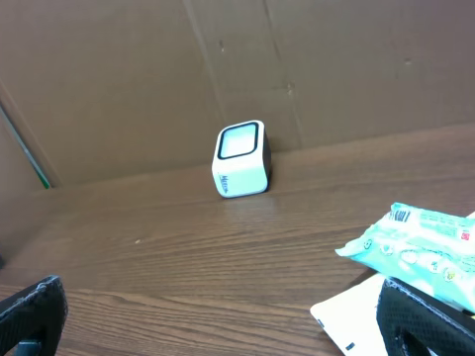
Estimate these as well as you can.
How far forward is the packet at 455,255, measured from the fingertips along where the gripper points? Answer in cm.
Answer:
11.5 centimetres
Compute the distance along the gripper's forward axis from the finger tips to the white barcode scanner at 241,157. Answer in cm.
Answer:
42.7 centimetres
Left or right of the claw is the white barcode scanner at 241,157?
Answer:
right
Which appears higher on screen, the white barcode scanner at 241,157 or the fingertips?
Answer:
the white barcode scanner at 241,157
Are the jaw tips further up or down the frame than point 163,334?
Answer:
up
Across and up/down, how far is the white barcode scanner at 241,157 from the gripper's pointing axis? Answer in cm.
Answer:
3.2 centimetres to the right, 12.2 centimetres down
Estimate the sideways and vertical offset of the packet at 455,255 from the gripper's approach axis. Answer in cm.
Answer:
16.9 centimetres to the right, 7.6 centimetres down
